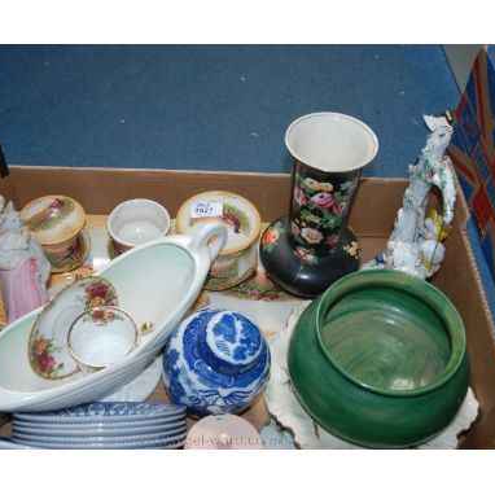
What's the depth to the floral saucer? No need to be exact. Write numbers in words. One hundred twelve centimetres.
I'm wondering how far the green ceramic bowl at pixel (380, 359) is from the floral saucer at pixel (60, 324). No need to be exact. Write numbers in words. Thirty-seven centimetres.
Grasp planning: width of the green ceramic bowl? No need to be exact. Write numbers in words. Twenty centimetres.
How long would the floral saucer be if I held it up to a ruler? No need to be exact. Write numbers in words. Thirteen centimetres.
